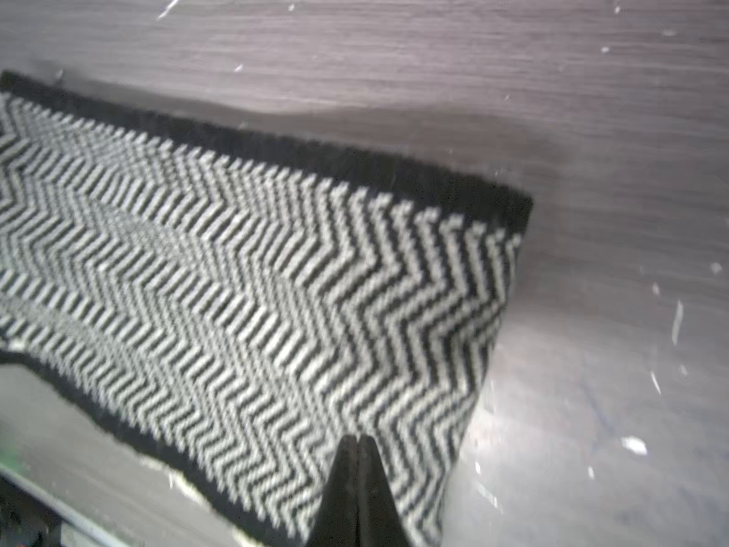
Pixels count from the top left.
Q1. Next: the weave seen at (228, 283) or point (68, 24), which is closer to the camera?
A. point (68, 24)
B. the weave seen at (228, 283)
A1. B

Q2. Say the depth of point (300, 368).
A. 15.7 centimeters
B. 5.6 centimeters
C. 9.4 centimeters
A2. A

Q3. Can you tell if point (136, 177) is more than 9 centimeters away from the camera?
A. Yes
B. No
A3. A

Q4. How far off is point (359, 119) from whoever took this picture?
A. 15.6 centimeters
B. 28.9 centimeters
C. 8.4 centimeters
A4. A

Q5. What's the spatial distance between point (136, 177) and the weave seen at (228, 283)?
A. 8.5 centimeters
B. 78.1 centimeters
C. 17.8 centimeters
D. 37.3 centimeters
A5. A

